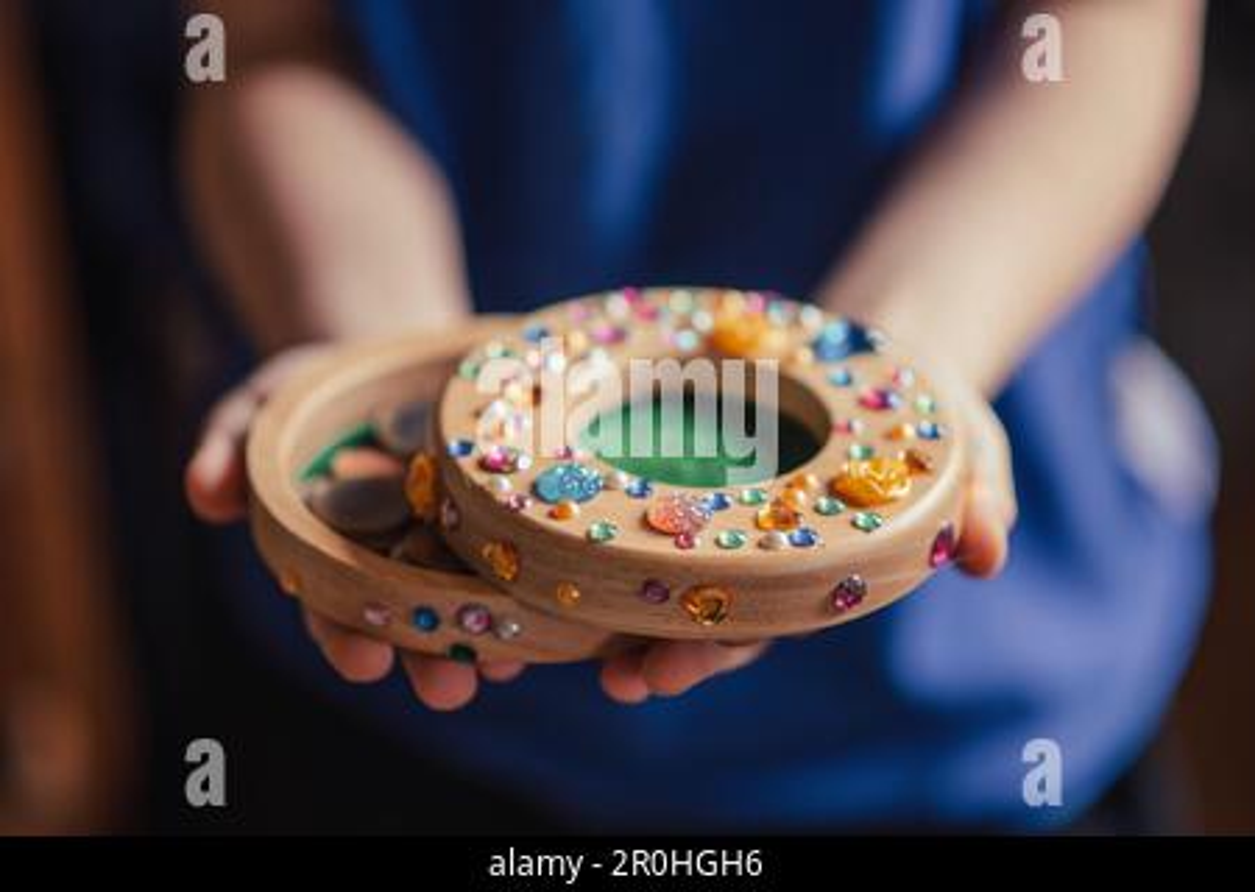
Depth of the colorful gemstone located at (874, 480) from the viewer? about 51.2 cm
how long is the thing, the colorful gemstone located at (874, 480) about 1.6 cm
